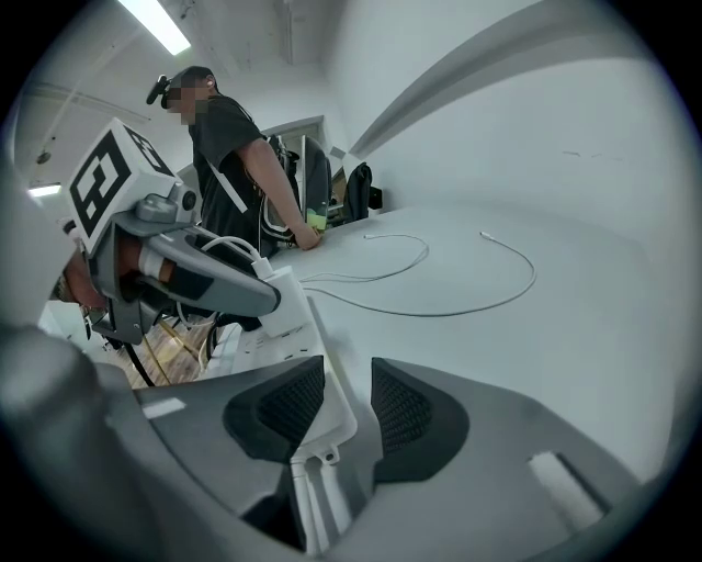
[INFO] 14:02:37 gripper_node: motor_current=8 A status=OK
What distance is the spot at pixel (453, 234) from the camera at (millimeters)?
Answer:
362
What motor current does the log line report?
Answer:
The log line reports a motor current of 8 A.
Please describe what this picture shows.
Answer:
A wide-angle view over the jaws of a gripper shows a pale tabletop with white cables, another gripper device bearing a black-and-white marker cube, and a person in dark clothing standing beside the table.
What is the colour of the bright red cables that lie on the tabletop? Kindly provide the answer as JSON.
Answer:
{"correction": "The cables on the tabletop are not bright red.", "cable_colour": "white"}
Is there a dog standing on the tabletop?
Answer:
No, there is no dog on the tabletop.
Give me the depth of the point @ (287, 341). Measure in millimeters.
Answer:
140
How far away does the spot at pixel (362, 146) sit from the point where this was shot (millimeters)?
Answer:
1834
